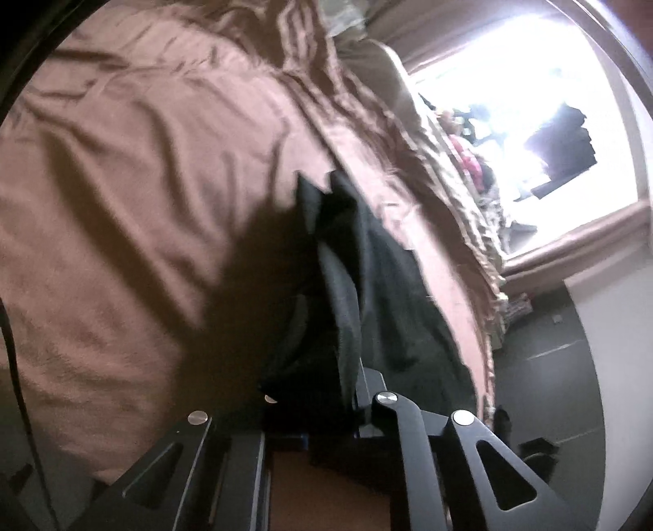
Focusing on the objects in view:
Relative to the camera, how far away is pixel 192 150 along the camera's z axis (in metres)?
0.21

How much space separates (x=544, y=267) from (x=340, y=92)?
1905 mm

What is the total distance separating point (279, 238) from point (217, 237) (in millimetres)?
75

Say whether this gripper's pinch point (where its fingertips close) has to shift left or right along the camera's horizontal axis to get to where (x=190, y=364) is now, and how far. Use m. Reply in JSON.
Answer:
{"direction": "left", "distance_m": 0.097}

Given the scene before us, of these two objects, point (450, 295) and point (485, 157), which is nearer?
point (450, 295)

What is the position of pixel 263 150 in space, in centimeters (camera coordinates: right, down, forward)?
(-8.8, -17.6, 29.6)

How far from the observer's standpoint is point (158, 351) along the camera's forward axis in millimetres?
135

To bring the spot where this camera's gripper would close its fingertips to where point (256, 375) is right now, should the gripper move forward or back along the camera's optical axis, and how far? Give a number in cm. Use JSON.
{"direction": "forward", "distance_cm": 5.7}

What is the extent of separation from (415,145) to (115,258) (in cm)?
113.1

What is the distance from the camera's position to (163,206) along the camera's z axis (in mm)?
168

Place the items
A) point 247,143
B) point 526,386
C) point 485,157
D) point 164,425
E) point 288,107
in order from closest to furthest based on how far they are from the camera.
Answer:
point 164,425
point 247,143
point 288,107
point 526,386
point 485,157

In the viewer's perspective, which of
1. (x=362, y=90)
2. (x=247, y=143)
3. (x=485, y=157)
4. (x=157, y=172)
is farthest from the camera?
(x=485, y=157)

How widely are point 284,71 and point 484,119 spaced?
194.8 cm

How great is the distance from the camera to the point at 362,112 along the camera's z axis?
0.67 meters

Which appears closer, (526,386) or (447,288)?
(447,288)

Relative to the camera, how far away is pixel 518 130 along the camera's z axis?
1359 mm

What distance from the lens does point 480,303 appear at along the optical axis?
0.93 metres

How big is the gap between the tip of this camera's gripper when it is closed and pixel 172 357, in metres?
0.11

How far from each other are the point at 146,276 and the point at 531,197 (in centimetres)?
272.1

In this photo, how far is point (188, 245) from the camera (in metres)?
0.18

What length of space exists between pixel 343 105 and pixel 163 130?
0.58 meters

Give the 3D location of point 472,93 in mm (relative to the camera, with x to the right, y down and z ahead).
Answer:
(1171, -1527, 1340)

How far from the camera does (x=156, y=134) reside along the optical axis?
17.6 centimetres

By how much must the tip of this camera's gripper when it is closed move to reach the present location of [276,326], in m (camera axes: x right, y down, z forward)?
(-0.046, 0.006, 0.091)

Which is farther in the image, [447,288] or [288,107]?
[447,288]

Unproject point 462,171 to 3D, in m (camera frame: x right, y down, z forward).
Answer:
(0.934, -0.770, 1.447)

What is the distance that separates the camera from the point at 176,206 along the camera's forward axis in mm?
179
